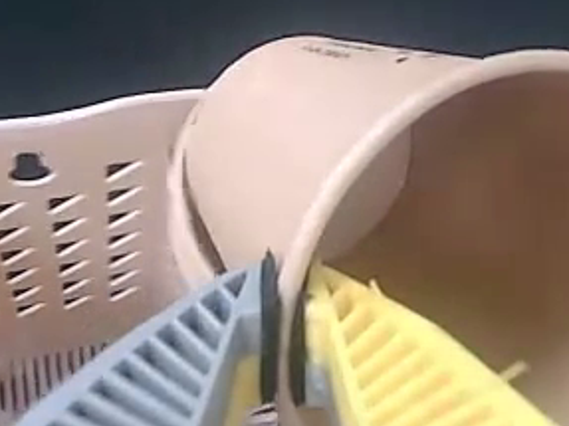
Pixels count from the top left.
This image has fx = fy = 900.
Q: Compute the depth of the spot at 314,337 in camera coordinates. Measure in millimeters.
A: 121 millimeters
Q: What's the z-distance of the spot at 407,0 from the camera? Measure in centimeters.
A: 55 centimeters
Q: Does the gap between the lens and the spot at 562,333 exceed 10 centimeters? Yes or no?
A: yes
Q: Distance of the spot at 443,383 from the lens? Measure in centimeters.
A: 10 centimeters
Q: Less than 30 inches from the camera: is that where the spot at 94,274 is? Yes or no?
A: yes
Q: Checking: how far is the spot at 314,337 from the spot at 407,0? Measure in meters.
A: 0.46 meters
